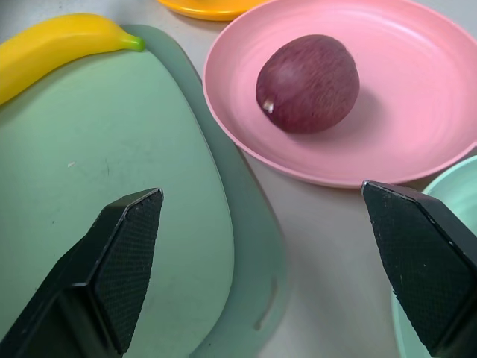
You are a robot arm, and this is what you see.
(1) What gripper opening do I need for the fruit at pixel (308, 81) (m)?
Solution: 0.062
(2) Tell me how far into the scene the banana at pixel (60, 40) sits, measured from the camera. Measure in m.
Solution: 0.247
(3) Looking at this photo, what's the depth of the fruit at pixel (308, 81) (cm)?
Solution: 16.5
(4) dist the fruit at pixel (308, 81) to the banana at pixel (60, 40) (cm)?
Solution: 21.6
